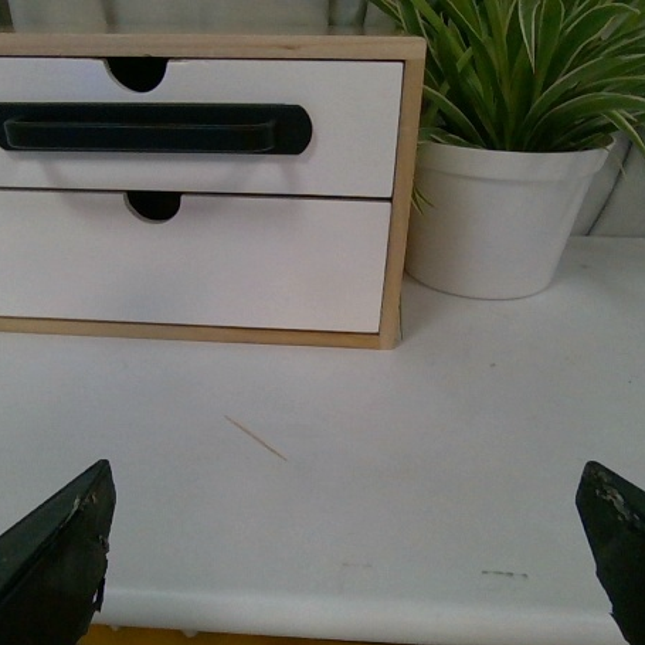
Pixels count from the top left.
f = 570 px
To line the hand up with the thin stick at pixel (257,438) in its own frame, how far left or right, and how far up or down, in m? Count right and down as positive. [-0.027, 0.150]
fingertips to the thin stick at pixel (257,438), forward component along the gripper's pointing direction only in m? 0.193
